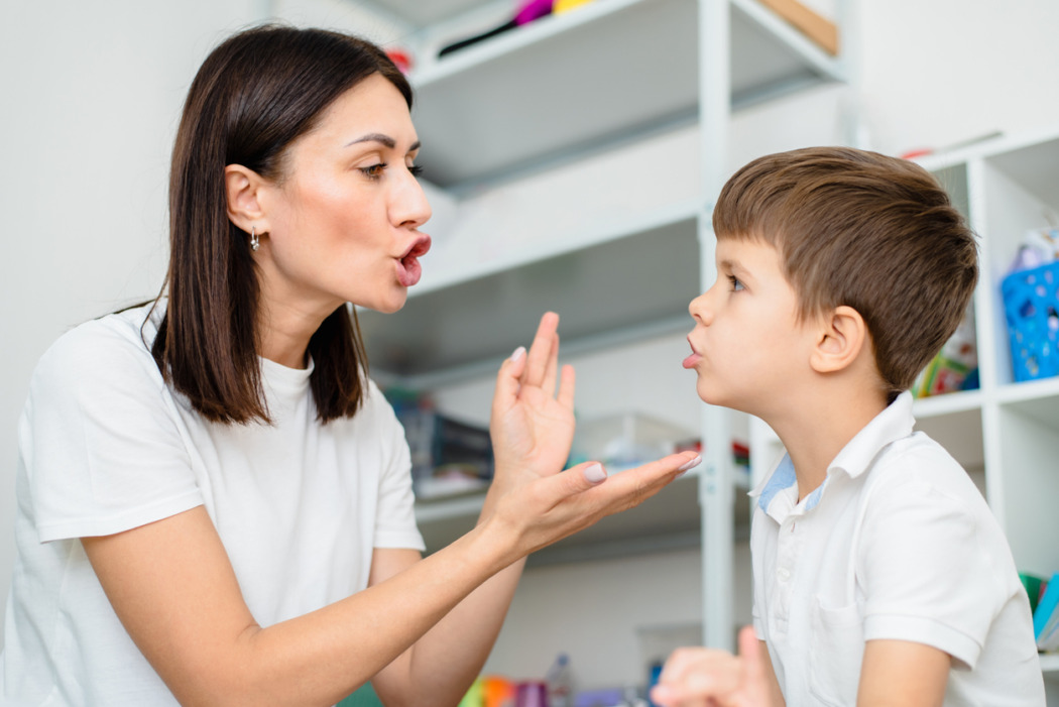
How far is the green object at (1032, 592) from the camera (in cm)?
123.5
